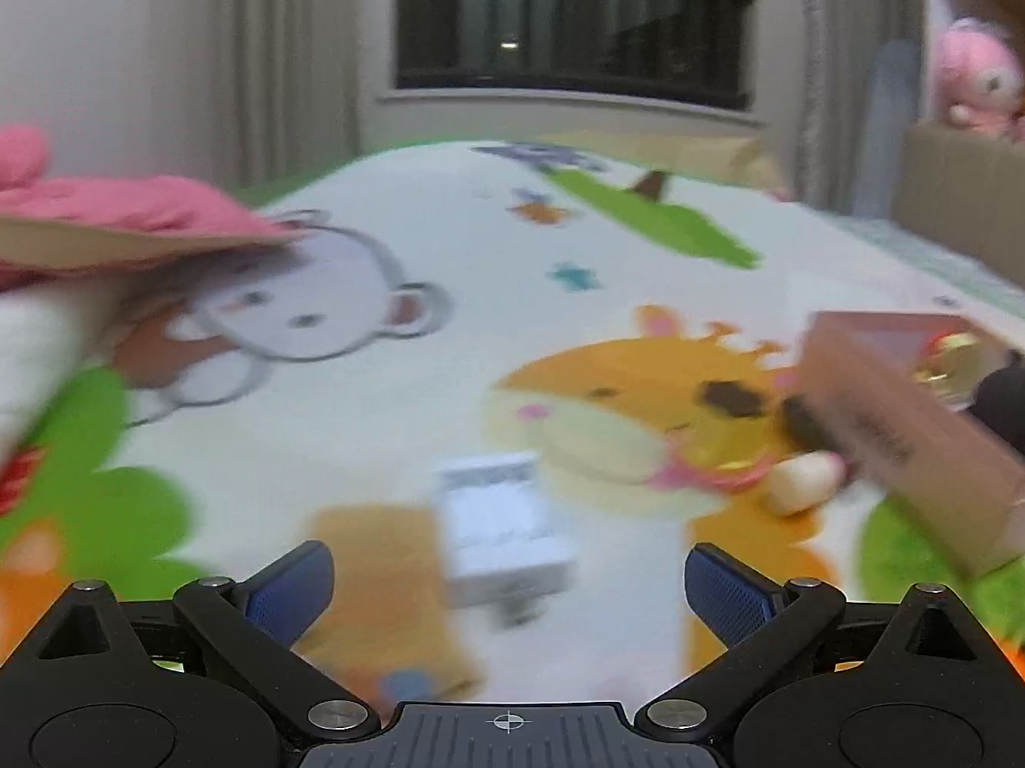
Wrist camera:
Q1. Grasp planning: width of the white battery charger? Measure in cm.
A1. 4.8 centimeters

Q2. How far from the white battery charger at column 499, row 526 is the box at column 913, row 439? Measure in cm.
A2. 22.8 centimeters

